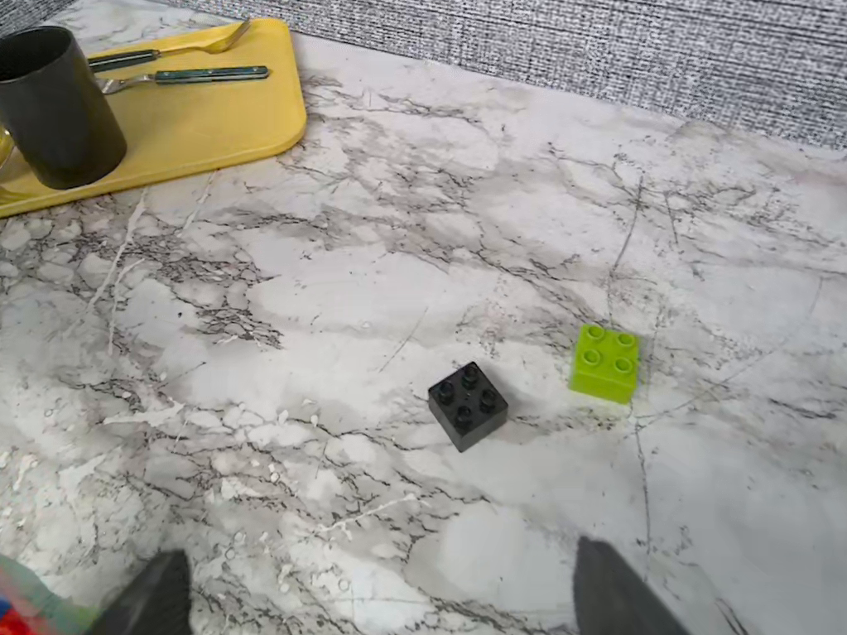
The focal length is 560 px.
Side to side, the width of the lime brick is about 3.3 centimeters.
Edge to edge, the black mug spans 7.6 centimeters.
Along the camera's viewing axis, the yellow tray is 52.0 centimeters out.
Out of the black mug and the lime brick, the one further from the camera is the black mug.
